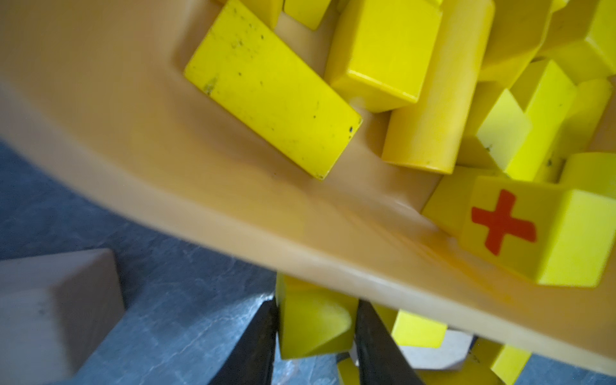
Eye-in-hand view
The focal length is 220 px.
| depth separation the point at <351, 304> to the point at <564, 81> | 3.0 cm |
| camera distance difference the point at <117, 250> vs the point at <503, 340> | 3.4 cm |
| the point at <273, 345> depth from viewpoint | 9.0 cm |
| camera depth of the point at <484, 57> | 8.9 cm |
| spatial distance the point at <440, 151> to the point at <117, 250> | 13.5 cm |
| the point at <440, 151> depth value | 8.3 cm |
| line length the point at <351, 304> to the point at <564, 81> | 14.7 cm |
